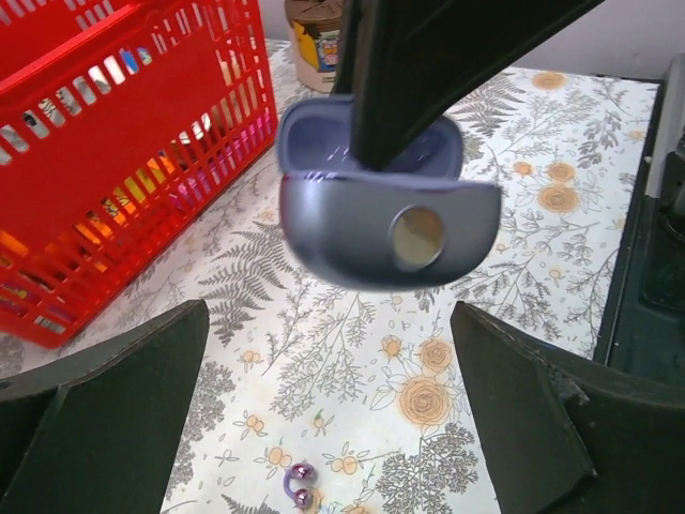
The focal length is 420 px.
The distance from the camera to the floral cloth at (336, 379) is 36.6 cm.
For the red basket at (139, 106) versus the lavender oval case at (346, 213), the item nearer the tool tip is the lavender oval case.
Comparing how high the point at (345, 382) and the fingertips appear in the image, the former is lower.
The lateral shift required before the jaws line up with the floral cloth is 0.3 cm to the right.
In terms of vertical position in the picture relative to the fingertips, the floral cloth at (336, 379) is further down.
